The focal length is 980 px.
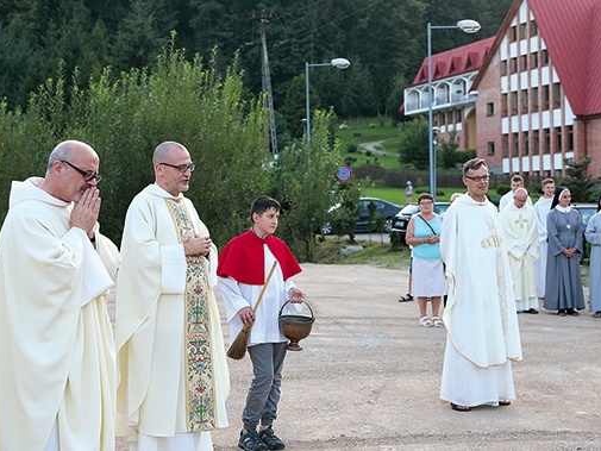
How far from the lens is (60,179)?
558cm

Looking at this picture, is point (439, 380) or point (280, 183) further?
point (280, 183)

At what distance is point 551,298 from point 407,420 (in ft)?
29.0

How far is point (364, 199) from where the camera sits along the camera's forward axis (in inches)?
1598

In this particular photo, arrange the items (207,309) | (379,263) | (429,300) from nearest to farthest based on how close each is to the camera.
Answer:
(207,309) → (429,300) → (379,263)

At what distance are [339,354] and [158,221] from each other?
6.12 meters

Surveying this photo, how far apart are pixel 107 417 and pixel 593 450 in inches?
154

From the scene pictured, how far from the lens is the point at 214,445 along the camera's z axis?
7901 millimetres

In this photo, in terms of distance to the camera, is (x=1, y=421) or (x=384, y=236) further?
(x=384, y=236)

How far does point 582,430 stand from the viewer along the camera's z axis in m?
8.19

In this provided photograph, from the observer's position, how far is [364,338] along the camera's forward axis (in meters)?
13.7

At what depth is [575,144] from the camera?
59086mm

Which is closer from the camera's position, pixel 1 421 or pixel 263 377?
pixel 1 421

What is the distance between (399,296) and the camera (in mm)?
19287

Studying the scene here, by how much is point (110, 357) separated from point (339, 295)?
1382 centimetres

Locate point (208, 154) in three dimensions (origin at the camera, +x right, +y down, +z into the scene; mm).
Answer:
(-2789, -2174, 29870)

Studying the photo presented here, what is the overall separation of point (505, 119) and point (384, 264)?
41573mm

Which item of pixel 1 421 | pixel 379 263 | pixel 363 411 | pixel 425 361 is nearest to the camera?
pixel 1 421

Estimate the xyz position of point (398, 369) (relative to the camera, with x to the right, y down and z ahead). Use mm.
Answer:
(1123, 1657, 11259)

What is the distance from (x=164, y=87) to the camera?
3053 centimetres

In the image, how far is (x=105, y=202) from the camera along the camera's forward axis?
29.8m

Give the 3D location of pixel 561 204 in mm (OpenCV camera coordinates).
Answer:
(4447, -365, 16658)

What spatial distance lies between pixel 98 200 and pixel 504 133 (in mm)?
65481
